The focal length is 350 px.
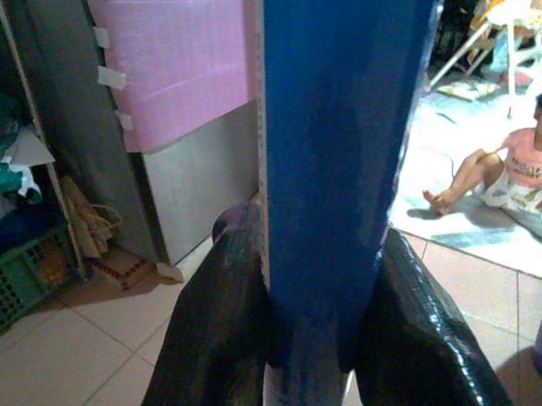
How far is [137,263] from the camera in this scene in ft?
3.38

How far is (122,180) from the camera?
869mm

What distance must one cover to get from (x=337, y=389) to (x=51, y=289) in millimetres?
1057

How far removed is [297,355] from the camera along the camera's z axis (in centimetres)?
6.8

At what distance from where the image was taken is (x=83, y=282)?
1.02 meters

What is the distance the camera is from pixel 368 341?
65mm

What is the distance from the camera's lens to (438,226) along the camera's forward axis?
1.21m

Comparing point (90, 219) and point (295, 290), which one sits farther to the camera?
point (90, 219)

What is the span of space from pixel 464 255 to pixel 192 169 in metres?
0.90

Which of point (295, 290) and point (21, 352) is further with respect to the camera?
point (21, 352)

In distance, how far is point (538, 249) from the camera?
1142 mm

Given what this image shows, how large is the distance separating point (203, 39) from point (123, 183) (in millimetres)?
411

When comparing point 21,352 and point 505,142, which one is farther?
point 505,142

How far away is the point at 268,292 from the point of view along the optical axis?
0.06 metres

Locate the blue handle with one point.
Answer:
[335,170]

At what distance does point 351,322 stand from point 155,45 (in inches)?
31.16

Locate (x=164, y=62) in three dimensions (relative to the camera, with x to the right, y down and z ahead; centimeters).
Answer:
(-23.5, -31.0, 75.1)

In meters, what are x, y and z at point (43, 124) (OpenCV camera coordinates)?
(-0.601, -0.208, 0.900)
